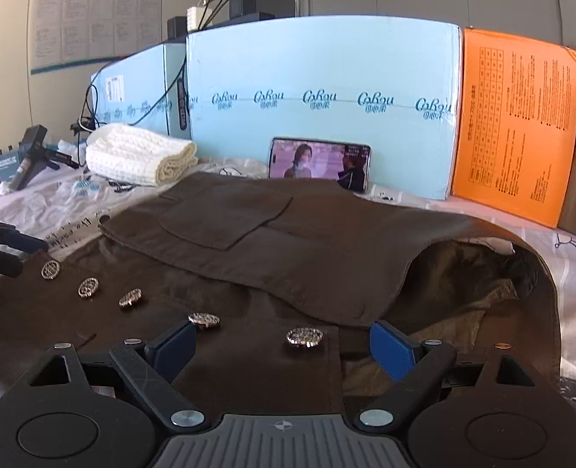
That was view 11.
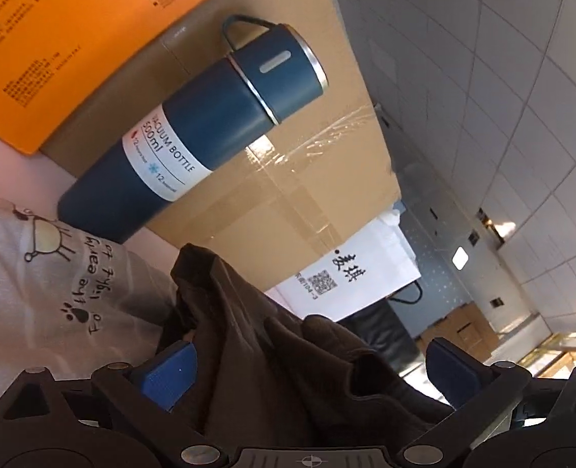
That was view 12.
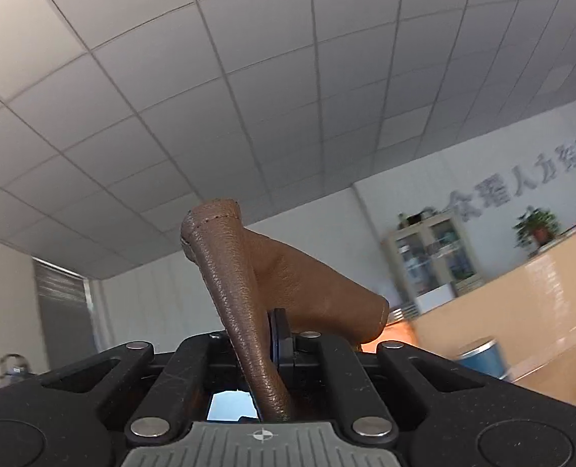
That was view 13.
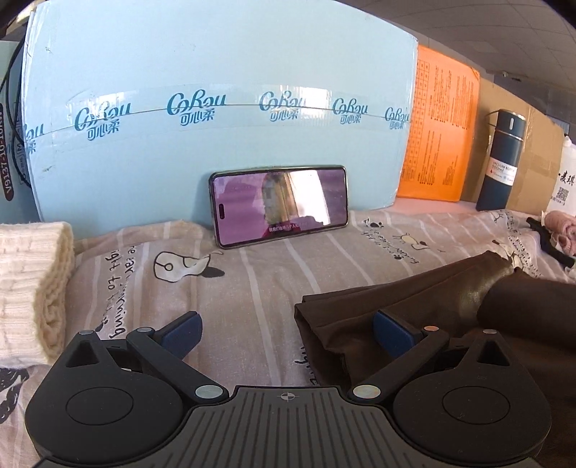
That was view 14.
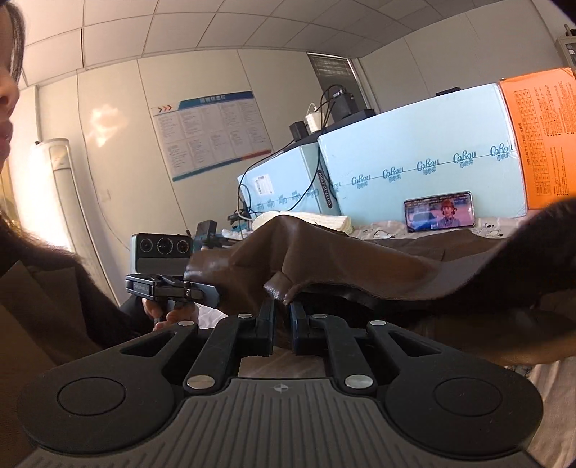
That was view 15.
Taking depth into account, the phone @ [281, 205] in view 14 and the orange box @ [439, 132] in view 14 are 34.4 cm apart.
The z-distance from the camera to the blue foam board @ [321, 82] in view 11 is 45.5 cm.
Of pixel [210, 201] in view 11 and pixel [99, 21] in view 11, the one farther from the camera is pixel [99, 21] in view 11.
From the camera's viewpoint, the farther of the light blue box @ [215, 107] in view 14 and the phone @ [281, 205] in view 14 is the phone.
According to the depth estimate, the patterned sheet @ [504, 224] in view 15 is 37.6 cm from the camera.
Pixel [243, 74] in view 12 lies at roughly 23.4 cm from the camera.
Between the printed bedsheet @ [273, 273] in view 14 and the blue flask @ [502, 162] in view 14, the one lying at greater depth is the blue flask.
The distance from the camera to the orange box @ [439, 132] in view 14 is 39.9 cm.
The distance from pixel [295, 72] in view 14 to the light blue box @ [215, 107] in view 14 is 8.9 cm.
